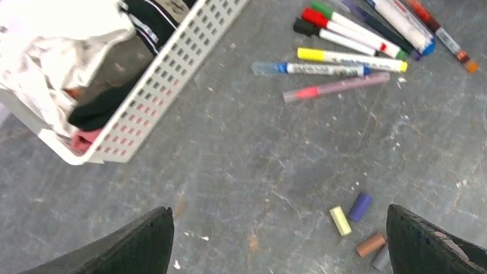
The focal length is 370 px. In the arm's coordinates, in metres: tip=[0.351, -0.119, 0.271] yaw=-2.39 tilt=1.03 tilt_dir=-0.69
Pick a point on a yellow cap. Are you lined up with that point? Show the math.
Yellow cap: pixel (313, 55)
Going straight down, the gripper lands at: (331, 213)
Error right in the image: about -0.015 m
Error up in the image: about 0.178 m
Image right, in the arm's axes = (cos(yaw), sin(yaw)) = (cos(-2.39), sin(-2.39)) = (-0.731, -0.683)
Image up, in the arm's axes = (-sin(yaw), cos(yaw)) = (0.683, -0.731)
Move = error right * image right + error up * image up = -0.015 * (-0.731, -0.683) + 0.178 * (0.683, -0.731) = (0.133, -0.120) m
Goal = tip + move = (0.351, -0.119) + (0.133, -0.120) = (0.484, -0.239) m
Length of the move = sqrt(0.133^2 + (-0.120)^2) = 0.179 m
Lined up (within 0.02 m)? 0.179 >= 0.02, so no
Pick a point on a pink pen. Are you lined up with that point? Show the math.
Pink pen: pixel (303, 94)
Going straight down, the gripper lands at: (331, 213)
Error right in the image: about -0.027 m
Error up in the image: about 0.134 m
Image right, in the arm's axes = (cos(yaw), sin(yaw)) = (cos(-2.39), sin(-2.39)) = (-0.731, -0.683)
Image up, in the arm's axes = (-sin(yaw), cos(yaw)) = (0.683, -0.731)
Move = error right * image right + error up * image up = -0.027 * (-0.731, -0.683) + 0.134 * (0.683, -0.731) = (0.111, -0.080) m
Goal = tip + move = (0.351, -0.119) + (0.111, -0.080) = (0.462, -0.199) m
Length of the move = sqrt(0.111^2 + (-0.080)^2) = 0.137 m
Lined up (within 0.02 m)? 0.137 >= 0.02, so no
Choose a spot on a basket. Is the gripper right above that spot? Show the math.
Basket: pixel (221, 2)
Going straight down, the gripper lands at: (331, 213)
Error right in the image: about -0.110 m
Error up in the image: about 0.230 m
Image right, in the arm's axes = (cos(yaw), sin(yaw)) = (cos(-2.39), sin(-2.39)) = (-0.731, -0.683)
Image up, in the arm's axes = (-sin(yaw), cos(yaw)) = (0.683, -0.731)
Move = error right * image right + error up * image up = -0.110 * (-0.731, -0.683) + 0.230 * (0.683, -0.731) = (0.237, -0.093) m
Goal = tip + move = (0.351, -0.119) + (0.237, -0.093) = (0.588, -0.212) m
Length of the move = sqrt(0.237^2 + (-0.093)^2) = 0.255 m
Lined up (within 0.02 m)? 0.255 >= 0.02, so no
